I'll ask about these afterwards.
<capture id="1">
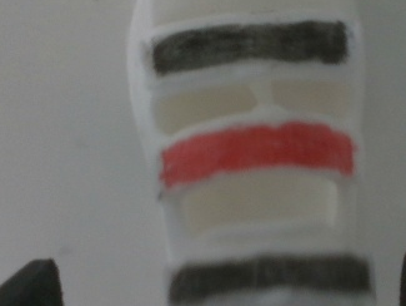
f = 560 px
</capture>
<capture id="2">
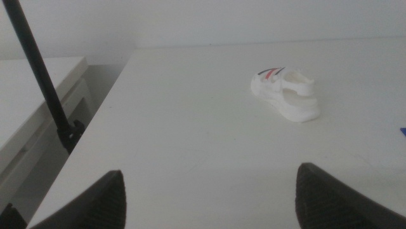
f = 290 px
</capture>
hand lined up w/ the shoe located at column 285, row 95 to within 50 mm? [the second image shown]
No.
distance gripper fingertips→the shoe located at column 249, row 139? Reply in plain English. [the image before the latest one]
The distance from the fingertips to the shoe located at column 249, row 139 is 34 mm.
